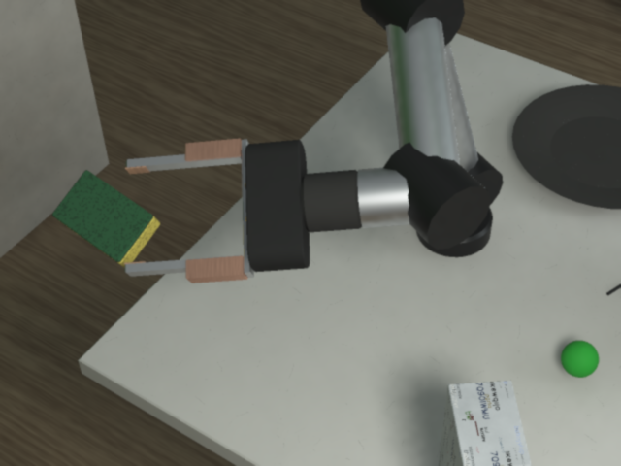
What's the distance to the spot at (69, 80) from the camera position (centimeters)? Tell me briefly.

Estimated at 233 cm.

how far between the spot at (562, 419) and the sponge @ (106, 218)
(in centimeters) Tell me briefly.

The distance is about 55 cm.

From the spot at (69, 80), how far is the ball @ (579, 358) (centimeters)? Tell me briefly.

They're about 146 cm apart.

